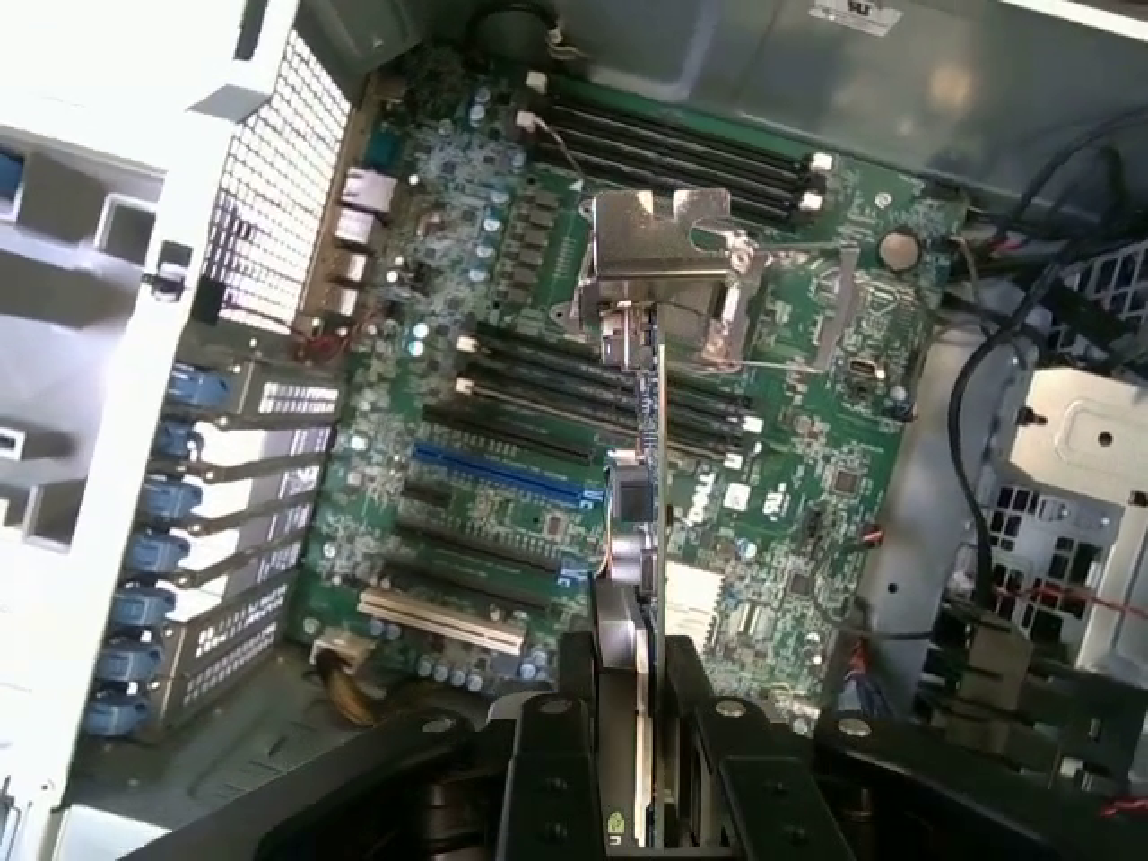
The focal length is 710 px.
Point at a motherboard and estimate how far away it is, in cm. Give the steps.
Pixel: (456, 547)
Edge pixels: (352, 342), (889, 477)
Apparent size = √((889 − 352)² + (477 − 342)²) = 554 px
Physical size ≈ 28.8 cm
Depth = focal length × physical size ÷ apparent size = 710 × 28.8 ÷ 554 = 36.9 cm
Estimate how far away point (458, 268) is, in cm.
36.5
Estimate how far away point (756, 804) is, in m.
0.079
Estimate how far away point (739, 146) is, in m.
0.358
